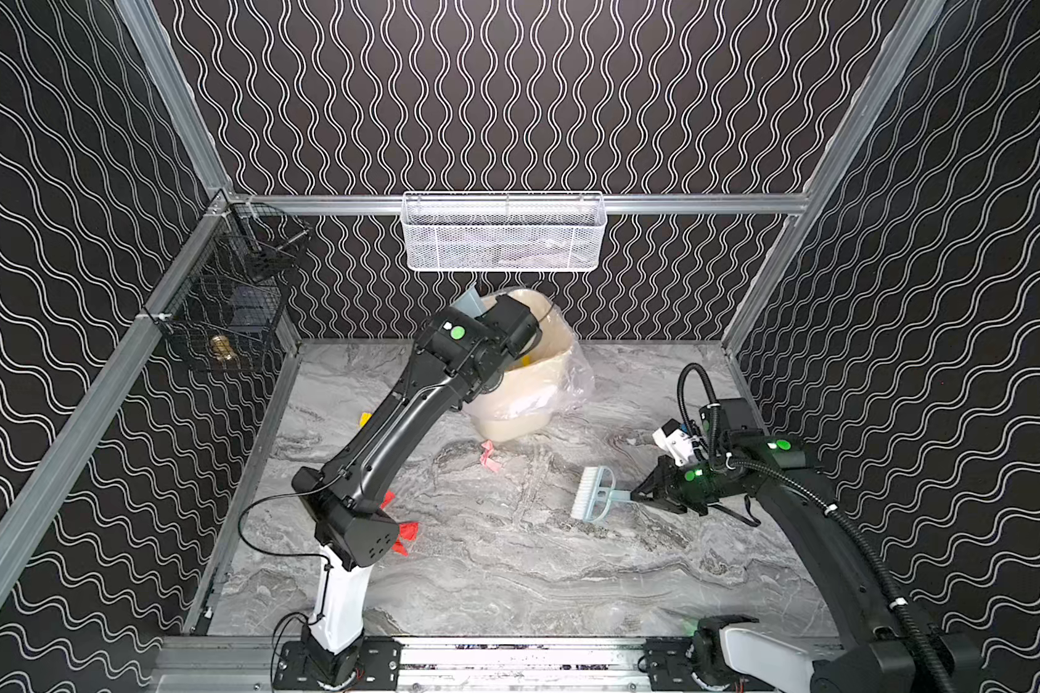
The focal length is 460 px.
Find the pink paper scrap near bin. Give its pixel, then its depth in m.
(491, 464), 0.985 m
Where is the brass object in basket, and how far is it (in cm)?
(221, 348), 83.4 cm
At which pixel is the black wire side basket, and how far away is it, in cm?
(227, 309), 94.3 cm
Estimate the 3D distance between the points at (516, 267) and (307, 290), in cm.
55.1
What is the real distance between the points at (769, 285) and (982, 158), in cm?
47.5
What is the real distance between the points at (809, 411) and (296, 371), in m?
1.184
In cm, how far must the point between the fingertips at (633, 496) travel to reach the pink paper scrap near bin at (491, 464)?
31.9
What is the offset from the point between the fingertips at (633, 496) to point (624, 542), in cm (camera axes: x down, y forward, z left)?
11.8, 12.5, -2.2
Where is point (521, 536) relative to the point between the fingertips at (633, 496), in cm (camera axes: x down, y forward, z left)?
10.8, 13.1, 17.7
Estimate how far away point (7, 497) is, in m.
0.519
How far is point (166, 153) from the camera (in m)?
0.785
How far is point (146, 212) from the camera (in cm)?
73.5
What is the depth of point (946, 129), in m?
0.670
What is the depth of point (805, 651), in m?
0.520
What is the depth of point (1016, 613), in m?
0.563
